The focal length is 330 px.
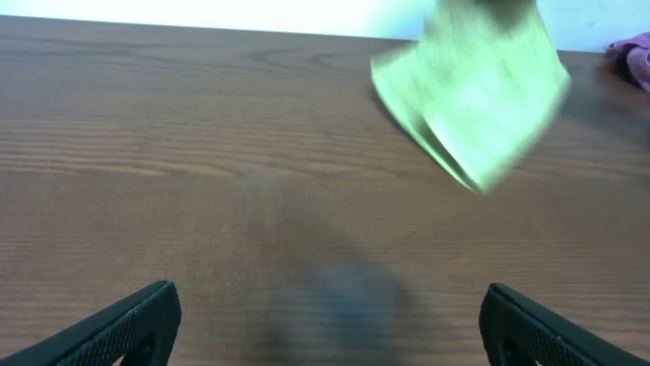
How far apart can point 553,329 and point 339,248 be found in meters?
0.21

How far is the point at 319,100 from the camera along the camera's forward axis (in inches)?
16.71

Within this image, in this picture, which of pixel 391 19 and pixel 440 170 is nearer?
pixel 440 170

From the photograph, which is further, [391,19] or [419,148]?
[391,19]

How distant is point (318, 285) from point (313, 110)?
233 millimetres

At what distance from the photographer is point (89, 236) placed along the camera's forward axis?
254 millimetres

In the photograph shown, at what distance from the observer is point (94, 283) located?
229mm

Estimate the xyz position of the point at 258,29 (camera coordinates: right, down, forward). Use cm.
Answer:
(-11.9, -26.4, 56.5)

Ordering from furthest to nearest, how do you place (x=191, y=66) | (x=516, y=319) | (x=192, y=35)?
(x=192, y=35)
(x=191, y=66)
(x=516, y=319)

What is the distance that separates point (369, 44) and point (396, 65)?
20.1cm

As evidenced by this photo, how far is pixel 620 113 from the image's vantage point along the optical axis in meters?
0.48

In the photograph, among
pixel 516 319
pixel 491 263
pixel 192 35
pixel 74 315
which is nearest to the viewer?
pixel 516 319

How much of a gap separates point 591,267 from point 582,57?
532mm

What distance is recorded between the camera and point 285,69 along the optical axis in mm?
473

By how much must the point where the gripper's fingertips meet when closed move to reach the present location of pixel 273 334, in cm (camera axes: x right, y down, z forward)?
(-3.4, 6.6, 12.1)

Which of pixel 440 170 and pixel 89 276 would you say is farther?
pixel 440 170

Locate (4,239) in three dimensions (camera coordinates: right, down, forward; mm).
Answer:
(-243, 42, 246)

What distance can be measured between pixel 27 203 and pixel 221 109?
202mm

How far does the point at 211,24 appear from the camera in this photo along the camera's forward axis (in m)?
0.57

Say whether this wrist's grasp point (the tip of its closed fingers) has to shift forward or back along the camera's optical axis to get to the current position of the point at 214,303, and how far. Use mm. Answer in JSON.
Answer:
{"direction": "forward", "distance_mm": 132}

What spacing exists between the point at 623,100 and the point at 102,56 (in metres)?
0.78

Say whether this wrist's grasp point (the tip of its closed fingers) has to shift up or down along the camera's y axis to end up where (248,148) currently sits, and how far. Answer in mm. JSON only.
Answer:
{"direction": "up", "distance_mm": 70}

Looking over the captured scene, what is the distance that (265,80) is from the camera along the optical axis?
44.7 centimetres

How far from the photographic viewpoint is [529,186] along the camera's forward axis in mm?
346

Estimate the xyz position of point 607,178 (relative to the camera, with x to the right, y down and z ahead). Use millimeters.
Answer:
(317, -6, 369)

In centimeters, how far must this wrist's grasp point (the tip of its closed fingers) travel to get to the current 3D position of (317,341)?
14.0

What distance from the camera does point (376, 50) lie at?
55.2cm
